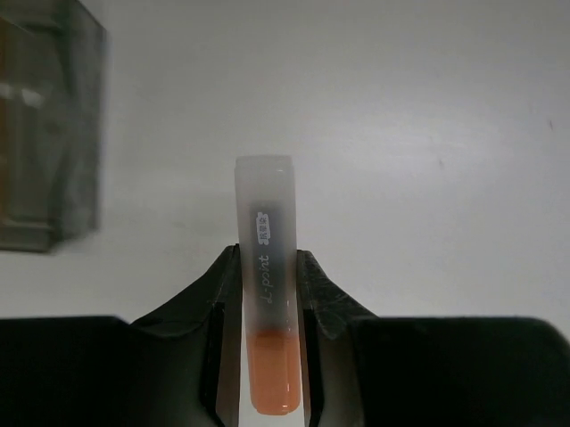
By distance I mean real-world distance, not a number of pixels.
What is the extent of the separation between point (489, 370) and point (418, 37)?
28.3cm

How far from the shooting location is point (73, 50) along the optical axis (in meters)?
0.261

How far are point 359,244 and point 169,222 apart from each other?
5.85 inches

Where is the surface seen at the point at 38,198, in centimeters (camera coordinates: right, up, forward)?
(-18.6, 1.1, 26.2)

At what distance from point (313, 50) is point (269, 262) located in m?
0.190

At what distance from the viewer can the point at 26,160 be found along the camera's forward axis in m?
0.263

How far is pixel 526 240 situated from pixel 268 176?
242 mm

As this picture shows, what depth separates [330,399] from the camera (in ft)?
0.207

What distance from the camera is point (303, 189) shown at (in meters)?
0.270

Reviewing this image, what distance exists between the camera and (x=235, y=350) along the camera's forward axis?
0.106 m

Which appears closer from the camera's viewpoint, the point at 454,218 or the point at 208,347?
the point at 208,347

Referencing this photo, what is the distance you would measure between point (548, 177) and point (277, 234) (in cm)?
24.7

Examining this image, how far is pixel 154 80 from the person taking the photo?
0.264 m

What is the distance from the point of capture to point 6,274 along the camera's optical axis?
0.277 m

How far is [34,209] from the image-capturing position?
0.258 meters

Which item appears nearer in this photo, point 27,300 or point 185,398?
point 185,398

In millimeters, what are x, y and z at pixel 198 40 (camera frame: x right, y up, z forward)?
(-65, 129, 261)

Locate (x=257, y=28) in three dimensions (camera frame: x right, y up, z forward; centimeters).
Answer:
(-2.1, 13.8, 26.0)

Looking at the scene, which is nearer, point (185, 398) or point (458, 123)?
point (185, 398)

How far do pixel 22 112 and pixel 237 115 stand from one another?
0.160 metres

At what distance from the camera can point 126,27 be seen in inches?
10.27

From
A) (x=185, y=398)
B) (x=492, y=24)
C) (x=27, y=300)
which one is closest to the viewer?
(x=185, y=398)

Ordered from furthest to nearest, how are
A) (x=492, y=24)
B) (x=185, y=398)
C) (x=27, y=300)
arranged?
(x=27, y=300), (x=492, y=24), (x=185, y=398)
